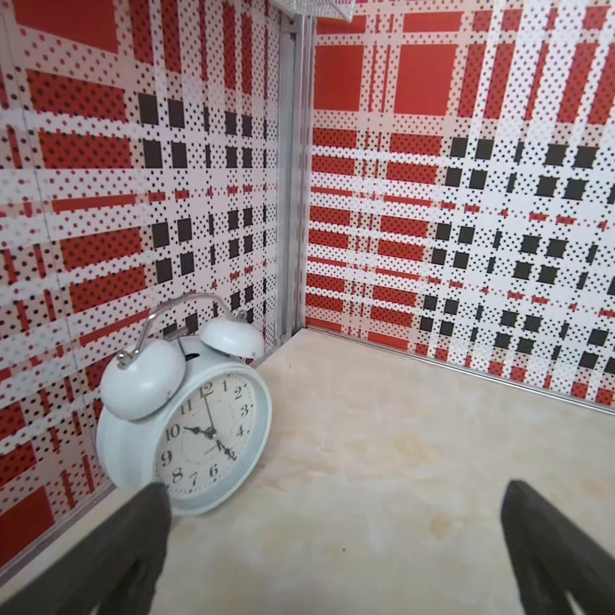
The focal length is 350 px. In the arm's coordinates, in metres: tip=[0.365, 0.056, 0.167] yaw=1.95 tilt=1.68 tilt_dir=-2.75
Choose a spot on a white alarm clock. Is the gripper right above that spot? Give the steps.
White alarm clock: pixel (204, 430)
Spot straight below the gripper: below the picture
Offset right in the picture ≈ -0.082 m
Offset up in the picture ≈ 0.129 m
Picture right, in the arm's axes = (cos(yaw), sin(yaw)) = (cos(1.95), sin(1.95)) = (-0.370, 0.929)
Picture up, in the arm's axes = (-sin(yaw), cos(yaw)) = (-0.929, -0.370)
Move = offset right · picture right + offset up · picture up = -0.082 · (-0.370, 0.929) + 0.129 · (-0.929, -0.370) = (-0.090, -0.124) m
Goal = tip + move = (0.365, 0.056) + (-0.090, -0.124) = (0.275, -0.068) m
Distance to move = √((-0.090)² + (-0.124)²) = 0.153 m
Lined up (within 0.02 m)? 0.153 ≥ 0.02, so no
